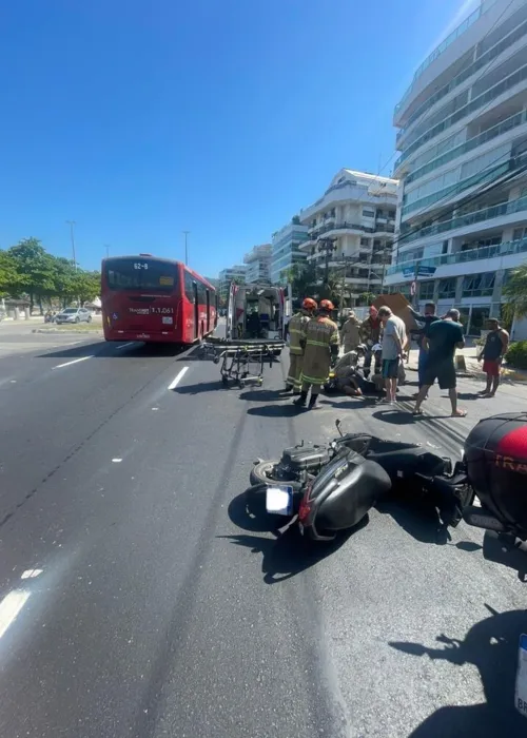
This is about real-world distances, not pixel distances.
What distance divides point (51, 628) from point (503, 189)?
37.0 meters

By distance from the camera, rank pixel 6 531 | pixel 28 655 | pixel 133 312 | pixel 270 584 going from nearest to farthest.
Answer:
pixel 28 655 < pixel 270 584 < pixel 6 531 < pixel 133 312

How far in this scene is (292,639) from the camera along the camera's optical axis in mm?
1796

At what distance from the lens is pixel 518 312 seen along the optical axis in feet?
42.0

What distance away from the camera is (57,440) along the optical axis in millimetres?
4445

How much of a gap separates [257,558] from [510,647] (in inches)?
55.8

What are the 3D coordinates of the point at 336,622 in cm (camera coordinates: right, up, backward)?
(40, -137, -191)

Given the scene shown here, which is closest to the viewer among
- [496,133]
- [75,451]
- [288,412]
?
[75,451]

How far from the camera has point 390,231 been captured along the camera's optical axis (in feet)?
210

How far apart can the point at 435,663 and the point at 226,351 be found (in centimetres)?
662

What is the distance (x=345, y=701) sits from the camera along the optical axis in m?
1.51

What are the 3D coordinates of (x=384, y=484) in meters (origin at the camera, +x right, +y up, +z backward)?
(0.91, -0.87, -2.66)

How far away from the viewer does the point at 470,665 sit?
166cm

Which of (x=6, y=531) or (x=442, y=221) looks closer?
(x=6, y=531)

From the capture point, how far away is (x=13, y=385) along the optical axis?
24.4ft

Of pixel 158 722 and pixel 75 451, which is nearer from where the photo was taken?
pixel 158 722

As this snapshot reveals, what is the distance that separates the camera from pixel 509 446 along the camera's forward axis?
63.1 inches

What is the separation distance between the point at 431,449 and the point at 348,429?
1.14 m

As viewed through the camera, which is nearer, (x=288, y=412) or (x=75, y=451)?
(x=75, y=451)

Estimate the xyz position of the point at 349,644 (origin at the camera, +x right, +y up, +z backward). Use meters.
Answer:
(0.43, -1.39, -1.77)

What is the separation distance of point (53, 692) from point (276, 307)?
1470 cm

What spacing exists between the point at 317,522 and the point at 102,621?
1.31 meters

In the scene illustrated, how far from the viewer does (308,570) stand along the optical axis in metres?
2.27
